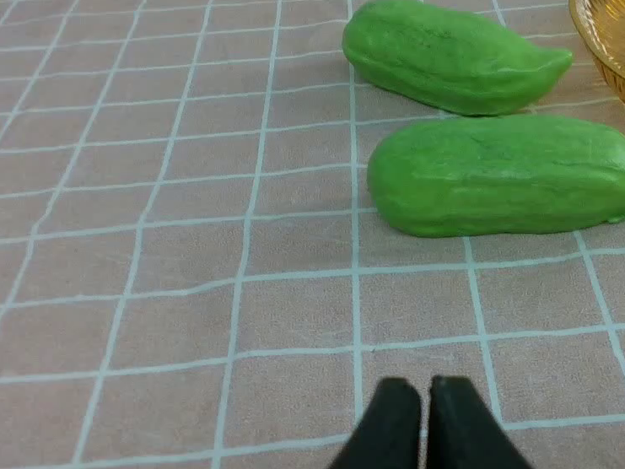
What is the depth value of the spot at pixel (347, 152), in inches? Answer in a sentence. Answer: The spot at pixel (347, 152) lies at roughly 15 in from the camera.
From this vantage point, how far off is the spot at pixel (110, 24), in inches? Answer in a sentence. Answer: Along the camera's viewing axis, the spot at pixel (110, 24) is 21 in out.
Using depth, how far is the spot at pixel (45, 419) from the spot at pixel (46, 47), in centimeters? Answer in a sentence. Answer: The direct distance between the spot at pixel (45, 419) and the spot at pixel (46, 47) works out to 30 cm.
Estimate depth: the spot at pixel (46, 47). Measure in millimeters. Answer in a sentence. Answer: The distance between the lens and the spot at pixel (46, 47) is 507 mm.
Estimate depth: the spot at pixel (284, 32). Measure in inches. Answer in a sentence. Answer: The distance between the lens and the spot at pixel (284, 32) is 19 in.
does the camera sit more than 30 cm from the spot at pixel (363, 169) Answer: yes
